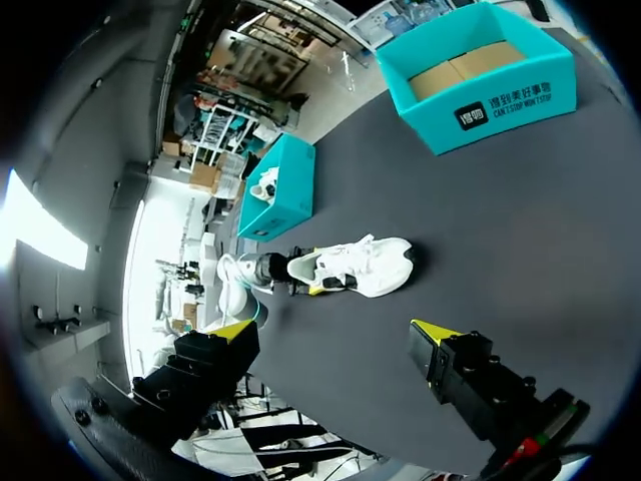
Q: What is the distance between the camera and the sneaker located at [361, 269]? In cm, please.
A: 37.6 cm.
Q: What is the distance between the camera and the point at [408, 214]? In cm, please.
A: 40.6 cm.
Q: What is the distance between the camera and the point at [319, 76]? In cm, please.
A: 284.8 cm.
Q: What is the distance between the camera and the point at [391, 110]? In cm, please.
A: 48.1 cm.
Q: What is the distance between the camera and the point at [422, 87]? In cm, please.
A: 39.7 cm.
